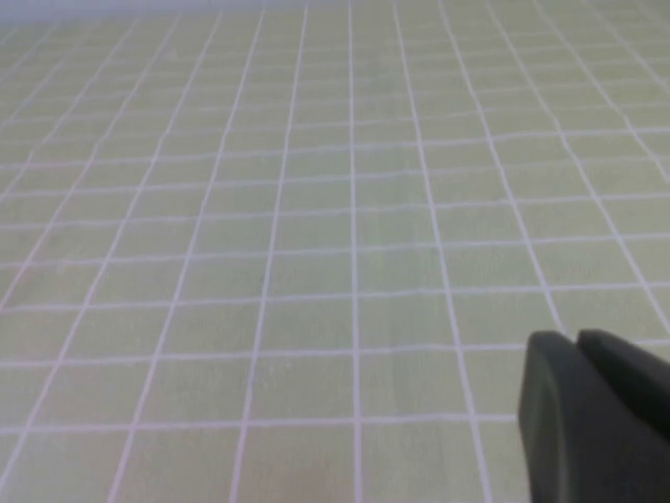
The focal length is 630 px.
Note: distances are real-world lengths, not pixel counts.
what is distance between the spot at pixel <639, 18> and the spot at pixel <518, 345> approx. 50cm
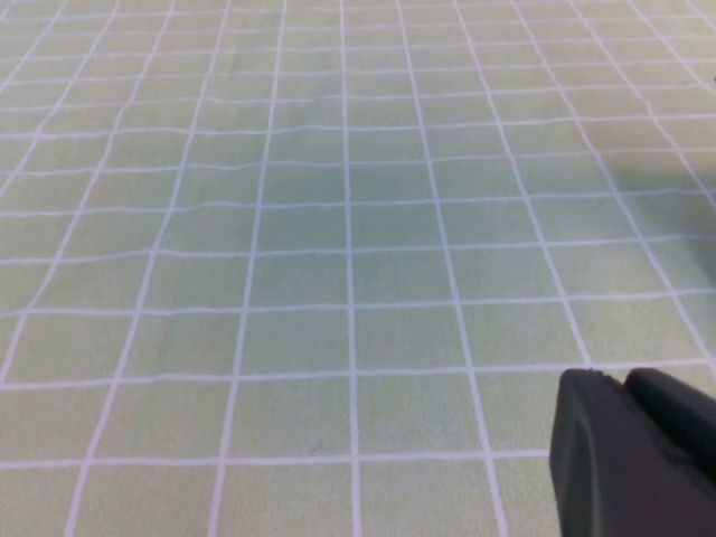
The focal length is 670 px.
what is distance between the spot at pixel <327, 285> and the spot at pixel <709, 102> approx. 30cm
